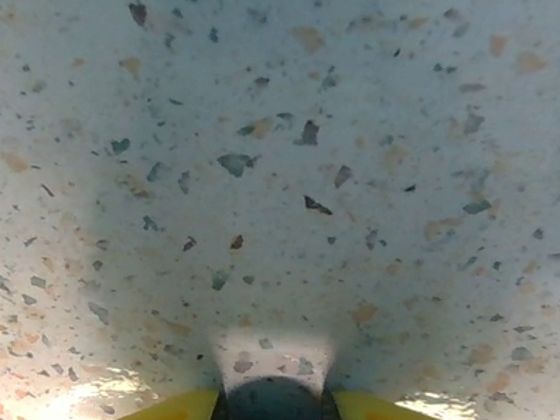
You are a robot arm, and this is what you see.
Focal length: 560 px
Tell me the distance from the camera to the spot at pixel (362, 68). Roughly 6.4 cm.
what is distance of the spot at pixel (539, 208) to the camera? Roughly 7.3 cm.
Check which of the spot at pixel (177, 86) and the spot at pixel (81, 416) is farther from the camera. The spot at pixel (81, 416).
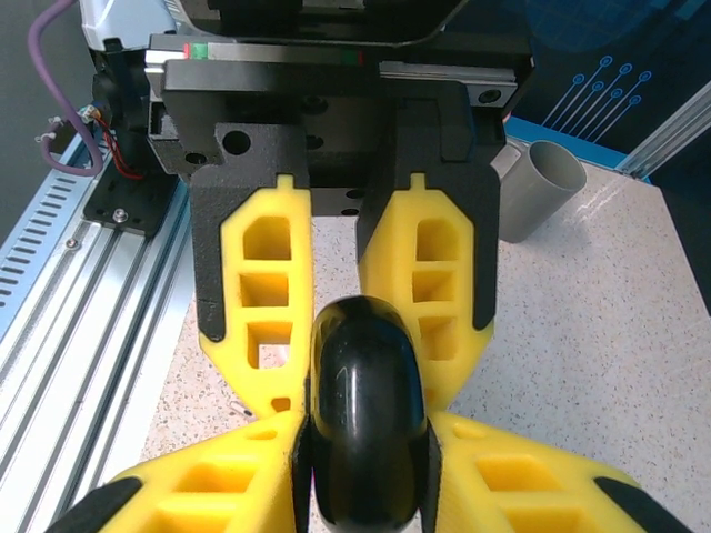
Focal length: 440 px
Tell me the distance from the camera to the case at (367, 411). Roughly 7.6 cm.
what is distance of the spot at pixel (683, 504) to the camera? Roughly 46.3 cm.
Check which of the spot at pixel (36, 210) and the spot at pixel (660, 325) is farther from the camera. The spot at pixel (660, 325).
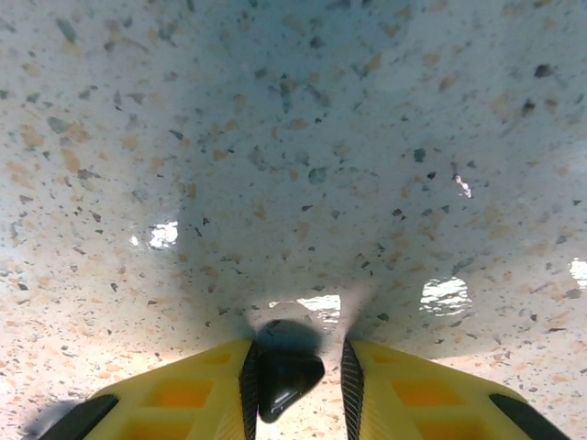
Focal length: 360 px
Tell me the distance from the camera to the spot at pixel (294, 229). Roughly 7.1 cm.
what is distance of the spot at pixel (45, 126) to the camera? Roughly 6.1 cm.
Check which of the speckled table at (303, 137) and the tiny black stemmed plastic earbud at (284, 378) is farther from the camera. The tiny black stemmed plastic earbud.
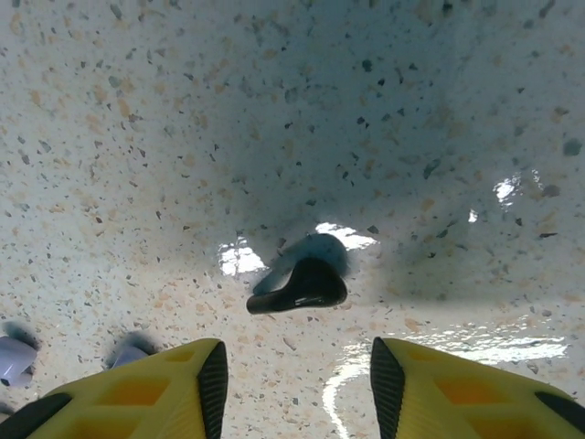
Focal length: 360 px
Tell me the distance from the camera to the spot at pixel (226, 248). Roughly 10.7 cm.
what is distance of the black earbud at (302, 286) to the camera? Roughly 9.8 cm.
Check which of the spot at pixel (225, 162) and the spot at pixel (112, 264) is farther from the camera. The spot at pixel (112, 264).
